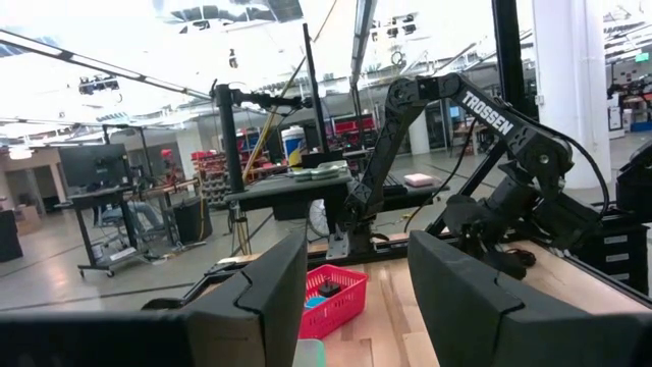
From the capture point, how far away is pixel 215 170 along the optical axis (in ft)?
12.154

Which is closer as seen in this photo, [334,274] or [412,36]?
[334,274]

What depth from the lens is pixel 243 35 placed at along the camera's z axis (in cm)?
391.8

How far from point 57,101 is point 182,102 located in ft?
4.954

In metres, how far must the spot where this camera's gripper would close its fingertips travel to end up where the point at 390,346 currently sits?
0.376

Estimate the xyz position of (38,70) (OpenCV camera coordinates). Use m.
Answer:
(-3.377, -1.346, 3.791)

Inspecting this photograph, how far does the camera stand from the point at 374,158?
0.667 m

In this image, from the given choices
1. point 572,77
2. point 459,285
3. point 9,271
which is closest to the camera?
point 459,285

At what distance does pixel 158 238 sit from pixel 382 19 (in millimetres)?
3717

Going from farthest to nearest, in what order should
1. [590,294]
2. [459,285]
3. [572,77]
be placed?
[572,77], [590,294], [459,285]

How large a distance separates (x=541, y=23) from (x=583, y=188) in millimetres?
1601

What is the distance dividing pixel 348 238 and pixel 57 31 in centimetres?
403.4

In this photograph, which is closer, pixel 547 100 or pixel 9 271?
pixel 547 100

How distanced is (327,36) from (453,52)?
5.436 ft

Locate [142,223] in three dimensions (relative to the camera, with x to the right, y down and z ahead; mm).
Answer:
(-2033, 402, 3566)

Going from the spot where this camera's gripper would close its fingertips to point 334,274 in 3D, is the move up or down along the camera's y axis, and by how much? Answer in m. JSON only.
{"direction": "down", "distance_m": 0.132}

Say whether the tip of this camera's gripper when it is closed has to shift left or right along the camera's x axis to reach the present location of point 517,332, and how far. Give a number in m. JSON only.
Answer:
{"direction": "right", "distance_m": 0.021}

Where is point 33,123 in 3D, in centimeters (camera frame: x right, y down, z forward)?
(-374.3, -79.6, 412.7)

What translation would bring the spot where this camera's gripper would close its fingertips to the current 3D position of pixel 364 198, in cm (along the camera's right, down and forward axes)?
(6.4, 0.5, 58.7)

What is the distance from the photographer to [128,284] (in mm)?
2657

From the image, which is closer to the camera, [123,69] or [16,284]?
[16,284]

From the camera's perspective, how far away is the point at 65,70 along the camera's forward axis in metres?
3.963

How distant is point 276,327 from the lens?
0.217 feet

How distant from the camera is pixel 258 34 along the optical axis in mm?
3931

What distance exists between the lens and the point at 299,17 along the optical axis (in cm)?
362.4

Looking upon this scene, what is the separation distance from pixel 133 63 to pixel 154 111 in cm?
66.9

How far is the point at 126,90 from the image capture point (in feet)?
13.706
